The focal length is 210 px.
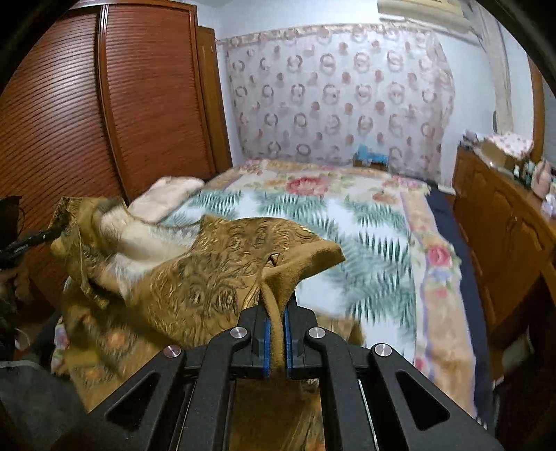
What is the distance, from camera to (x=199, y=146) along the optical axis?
1.359m

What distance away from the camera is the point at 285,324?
9.2 cm

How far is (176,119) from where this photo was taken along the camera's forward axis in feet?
3.606

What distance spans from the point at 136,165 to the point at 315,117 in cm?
161.7

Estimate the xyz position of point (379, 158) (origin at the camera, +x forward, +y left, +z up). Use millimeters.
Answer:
(1792, -959, 744)

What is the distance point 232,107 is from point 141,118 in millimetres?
1406

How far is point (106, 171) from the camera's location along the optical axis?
0.760 metres

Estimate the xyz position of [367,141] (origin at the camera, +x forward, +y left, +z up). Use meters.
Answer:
(1.758, -0.833, 0.893)

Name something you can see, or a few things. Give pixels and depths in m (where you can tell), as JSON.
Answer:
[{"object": "wooden wardrobe", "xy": [70, 132]}, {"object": "garment", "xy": [215, 274]}, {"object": "bed", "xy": [379, 222], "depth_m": 0.437}]

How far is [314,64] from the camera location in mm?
1500

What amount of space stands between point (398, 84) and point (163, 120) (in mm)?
1891

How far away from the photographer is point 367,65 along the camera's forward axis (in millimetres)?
1336

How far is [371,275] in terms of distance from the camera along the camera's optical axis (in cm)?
30.8

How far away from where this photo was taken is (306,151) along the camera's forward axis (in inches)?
80.22

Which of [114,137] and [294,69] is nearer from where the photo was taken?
[114,137]

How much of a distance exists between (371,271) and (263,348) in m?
0.284

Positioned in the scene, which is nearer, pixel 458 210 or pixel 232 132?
pixel 458 210
